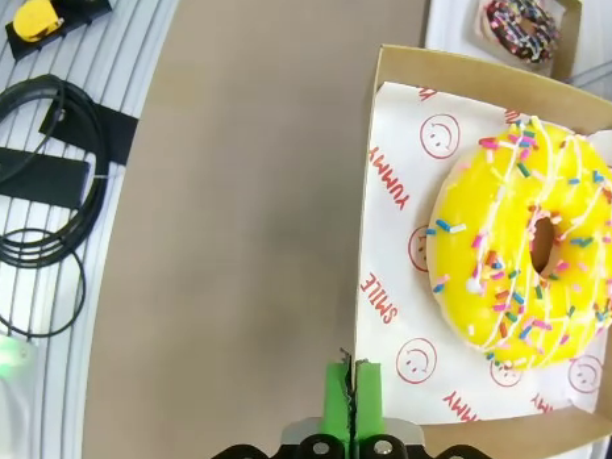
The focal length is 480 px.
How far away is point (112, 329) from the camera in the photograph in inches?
15.86

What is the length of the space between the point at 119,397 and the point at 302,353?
0.582ft

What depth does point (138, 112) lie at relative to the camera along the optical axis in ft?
1.85

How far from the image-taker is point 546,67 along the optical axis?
464mm

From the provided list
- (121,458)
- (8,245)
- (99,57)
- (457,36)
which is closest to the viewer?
(121,458)

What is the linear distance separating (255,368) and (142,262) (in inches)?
5.55

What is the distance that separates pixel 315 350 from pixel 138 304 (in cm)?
16.7

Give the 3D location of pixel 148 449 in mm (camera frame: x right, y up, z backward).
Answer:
(-152, -203, -398)

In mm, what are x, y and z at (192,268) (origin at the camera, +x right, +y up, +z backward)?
(-102, -34, -419)

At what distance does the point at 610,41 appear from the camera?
1.659 feet

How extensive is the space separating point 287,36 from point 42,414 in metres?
0.53

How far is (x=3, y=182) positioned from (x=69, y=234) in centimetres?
11.7

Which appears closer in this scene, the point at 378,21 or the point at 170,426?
the point at 170,426

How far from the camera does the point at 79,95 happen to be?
536 millimetres

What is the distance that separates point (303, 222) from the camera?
1.436 ft

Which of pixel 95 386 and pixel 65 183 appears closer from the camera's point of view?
pixel 95 386

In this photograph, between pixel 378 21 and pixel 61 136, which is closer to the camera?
pixel 378 21

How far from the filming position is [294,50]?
0.45 metres

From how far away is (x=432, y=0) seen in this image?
45.2 cm

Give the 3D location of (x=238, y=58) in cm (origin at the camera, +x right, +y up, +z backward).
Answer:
(-6.6, 16.6, -44.0)

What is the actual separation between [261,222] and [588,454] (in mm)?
463

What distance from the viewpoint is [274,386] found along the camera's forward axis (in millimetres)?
422

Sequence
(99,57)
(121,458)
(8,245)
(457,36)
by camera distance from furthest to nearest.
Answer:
(99,57) > (8,245) > (457,36) > (121,458)
